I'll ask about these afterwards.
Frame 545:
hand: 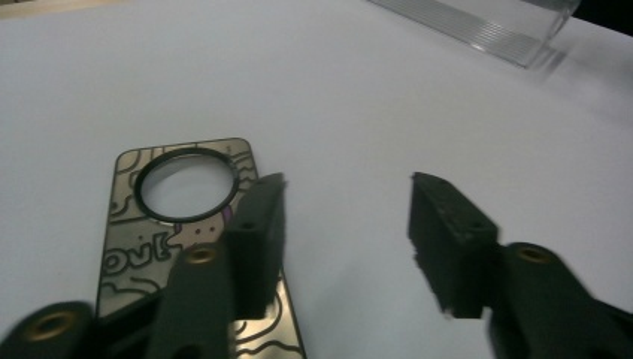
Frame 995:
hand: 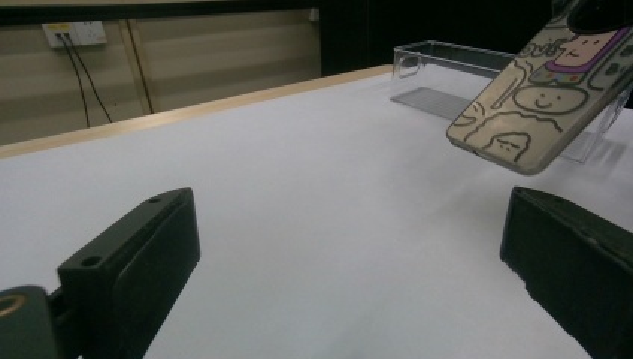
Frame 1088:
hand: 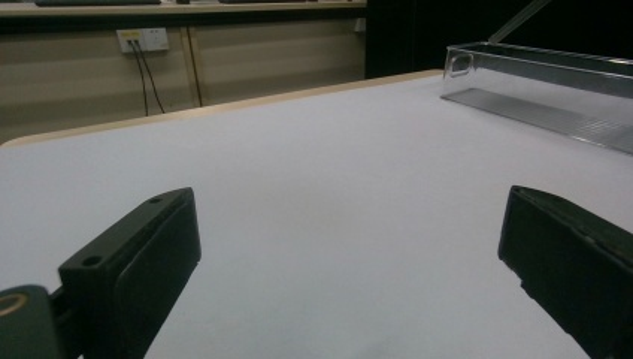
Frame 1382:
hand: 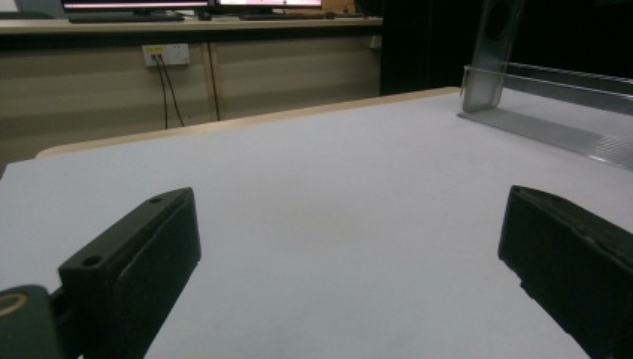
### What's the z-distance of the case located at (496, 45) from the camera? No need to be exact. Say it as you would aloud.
Forty-five centimetres

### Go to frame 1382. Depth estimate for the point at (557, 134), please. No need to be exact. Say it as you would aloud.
Forty-three centimetres

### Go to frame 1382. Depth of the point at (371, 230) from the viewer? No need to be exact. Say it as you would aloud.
Twenty-four centimetres

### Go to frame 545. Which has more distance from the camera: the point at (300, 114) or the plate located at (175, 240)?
The point at (300, 114)

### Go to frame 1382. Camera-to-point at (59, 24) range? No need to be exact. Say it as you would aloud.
One hundred eleven centimetres

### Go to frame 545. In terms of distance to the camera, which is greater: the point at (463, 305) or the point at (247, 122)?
The point at (247, 122)

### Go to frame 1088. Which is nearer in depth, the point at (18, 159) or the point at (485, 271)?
The point at (485, 271)

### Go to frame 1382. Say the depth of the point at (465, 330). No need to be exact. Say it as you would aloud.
Seventeen centimetres

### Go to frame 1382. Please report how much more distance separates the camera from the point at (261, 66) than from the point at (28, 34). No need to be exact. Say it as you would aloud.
Fifty centimetres

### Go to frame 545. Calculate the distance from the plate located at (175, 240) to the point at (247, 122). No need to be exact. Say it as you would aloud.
Eleven centimetres

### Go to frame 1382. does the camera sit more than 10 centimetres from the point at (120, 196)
Yes

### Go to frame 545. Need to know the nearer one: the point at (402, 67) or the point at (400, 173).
The point at (400, 173)

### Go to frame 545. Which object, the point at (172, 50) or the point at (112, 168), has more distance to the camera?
The point at (172, 50)

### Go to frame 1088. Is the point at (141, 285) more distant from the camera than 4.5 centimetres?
Yes

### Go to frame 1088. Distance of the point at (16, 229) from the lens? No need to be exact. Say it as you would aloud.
Twenty-two centimetres

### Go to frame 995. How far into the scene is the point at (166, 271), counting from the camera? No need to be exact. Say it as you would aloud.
Seven centimetres

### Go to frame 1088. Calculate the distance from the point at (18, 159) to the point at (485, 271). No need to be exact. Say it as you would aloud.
Forty-one centimetres

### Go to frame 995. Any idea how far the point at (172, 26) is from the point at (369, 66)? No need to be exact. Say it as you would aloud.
Eighty-seven centimetres

